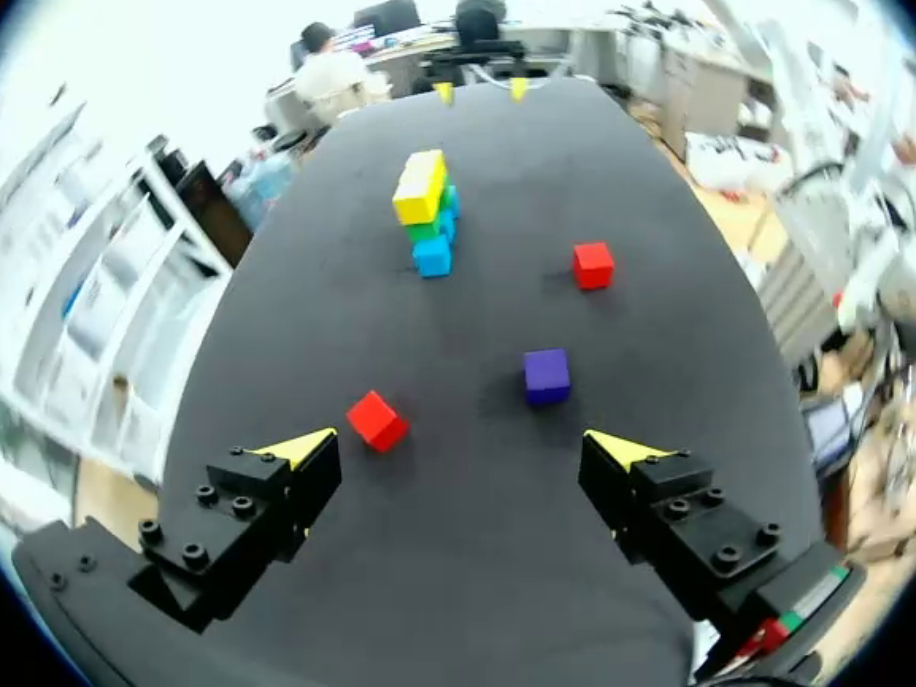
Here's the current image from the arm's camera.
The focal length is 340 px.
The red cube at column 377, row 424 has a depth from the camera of 231 mm.
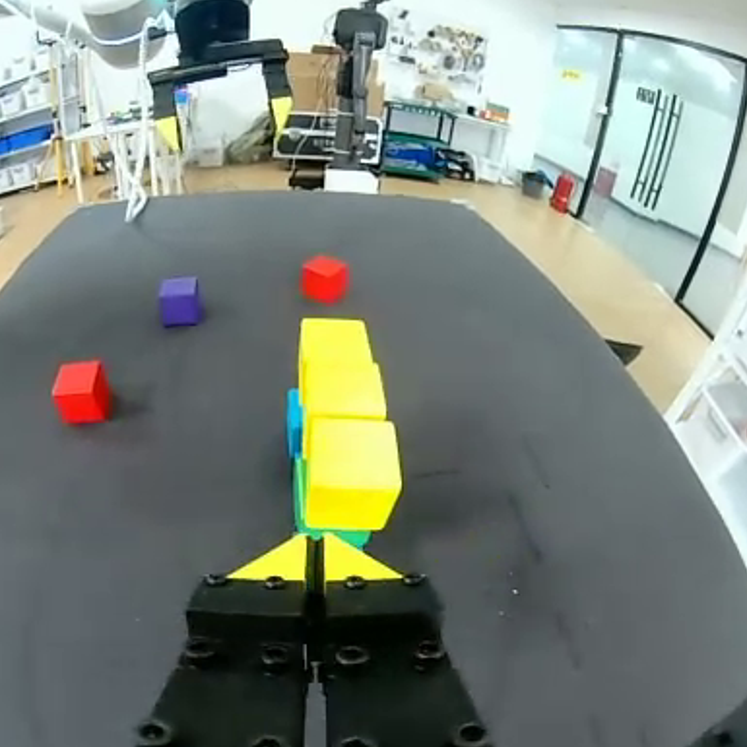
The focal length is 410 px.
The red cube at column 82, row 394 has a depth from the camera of 225 mm.
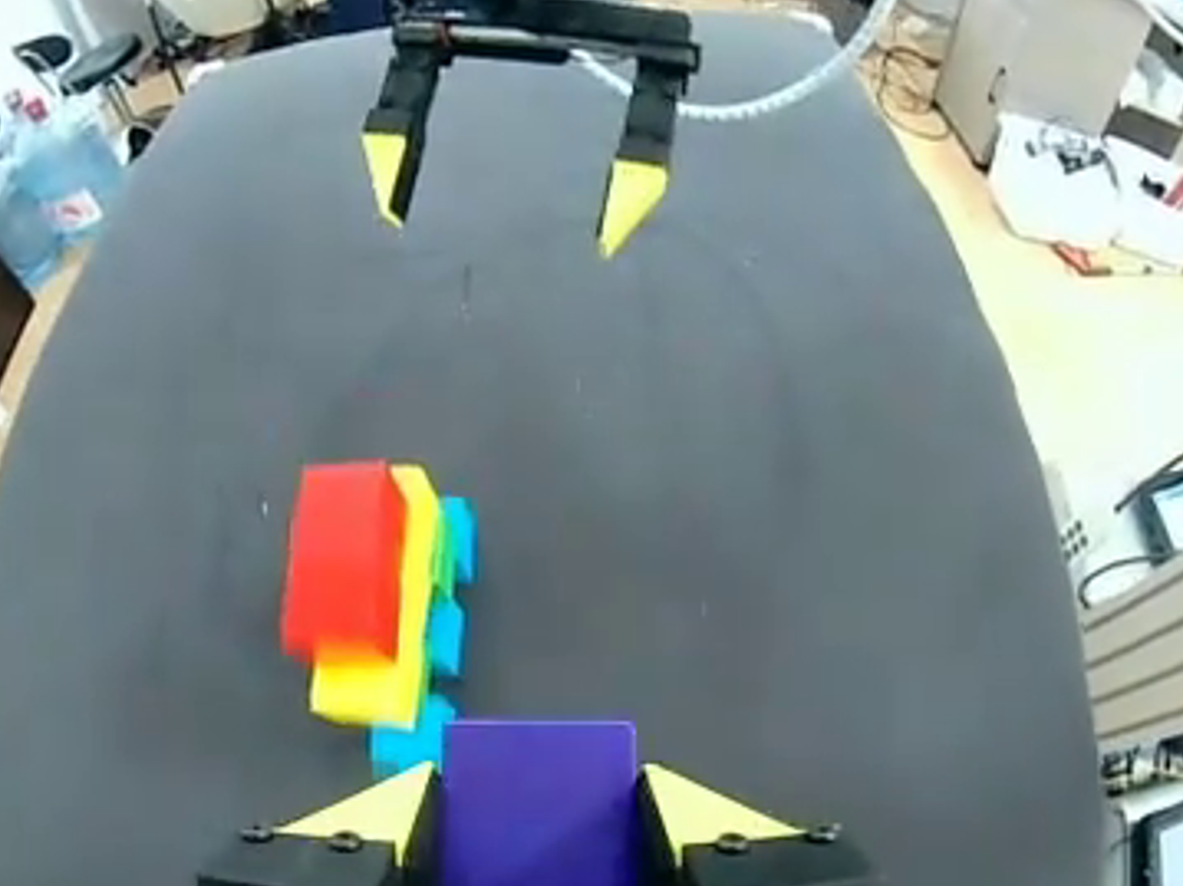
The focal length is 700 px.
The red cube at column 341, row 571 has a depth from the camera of 213 mm.
